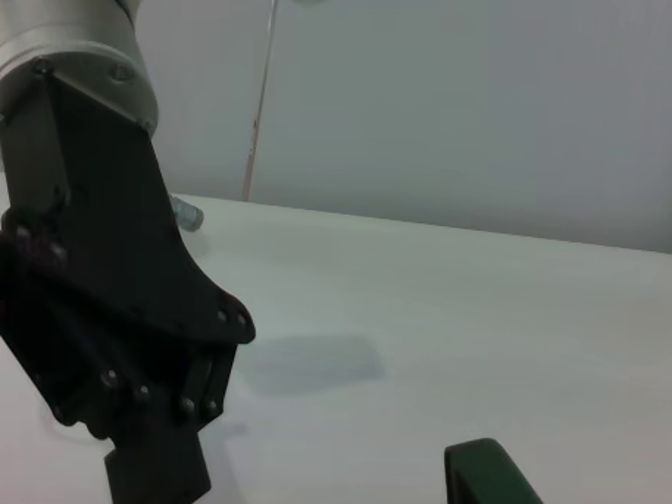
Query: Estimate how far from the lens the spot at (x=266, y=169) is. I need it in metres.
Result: 0.891
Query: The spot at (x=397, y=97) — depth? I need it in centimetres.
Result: 86.6
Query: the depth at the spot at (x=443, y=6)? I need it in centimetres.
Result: 83.1
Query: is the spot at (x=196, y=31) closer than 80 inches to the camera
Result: Yep
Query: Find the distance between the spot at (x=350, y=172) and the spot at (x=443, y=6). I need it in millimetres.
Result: 186
